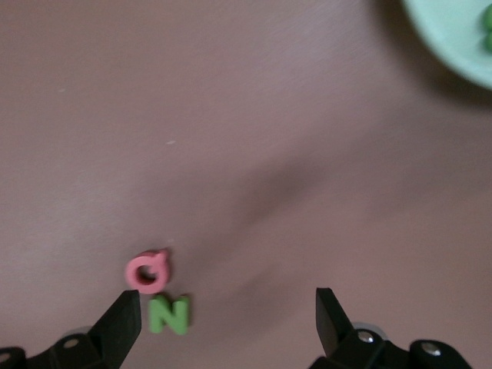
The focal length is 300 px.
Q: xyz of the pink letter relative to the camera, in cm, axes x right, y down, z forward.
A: (-7.5, 5.8, 23.4)
